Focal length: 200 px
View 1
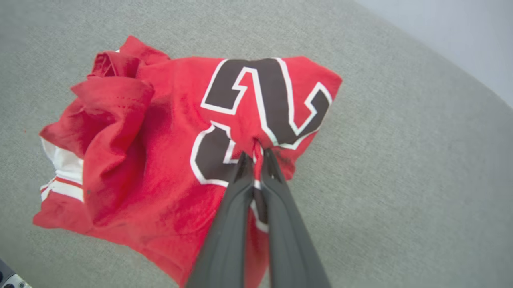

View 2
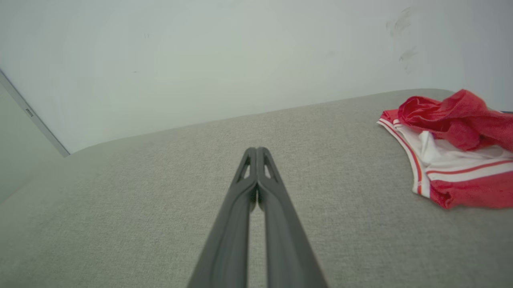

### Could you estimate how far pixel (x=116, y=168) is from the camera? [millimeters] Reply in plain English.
I'd say 408 mm.

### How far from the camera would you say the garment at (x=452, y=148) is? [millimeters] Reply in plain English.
214 mm, roughly.

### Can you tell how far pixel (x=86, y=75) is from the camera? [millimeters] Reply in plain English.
Pixel (x=86, y=75) sits about 706 mm away.

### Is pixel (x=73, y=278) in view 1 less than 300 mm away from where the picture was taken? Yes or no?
yes

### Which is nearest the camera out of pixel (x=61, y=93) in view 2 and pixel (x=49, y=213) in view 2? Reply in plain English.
That's pixel (x=49, y=213) in view 2.

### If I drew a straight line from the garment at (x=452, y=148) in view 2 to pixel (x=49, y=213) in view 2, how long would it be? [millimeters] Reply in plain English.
About 620 mm apart.

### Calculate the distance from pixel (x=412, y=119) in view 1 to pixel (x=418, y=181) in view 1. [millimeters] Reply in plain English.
Approximately 72 mm.

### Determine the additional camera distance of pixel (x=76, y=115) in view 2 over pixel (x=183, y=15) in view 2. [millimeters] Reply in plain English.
Close to 246 mm.

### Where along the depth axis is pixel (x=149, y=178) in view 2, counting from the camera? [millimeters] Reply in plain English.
Around 340 mm.

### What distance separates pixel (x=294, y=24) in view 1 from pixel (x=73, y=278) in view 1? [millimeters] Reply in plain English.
About 348 mm, straight-line.

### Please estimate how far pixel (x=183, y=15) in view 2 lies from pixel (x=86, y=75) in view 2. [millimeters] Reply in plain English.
Looks like 455 mm.

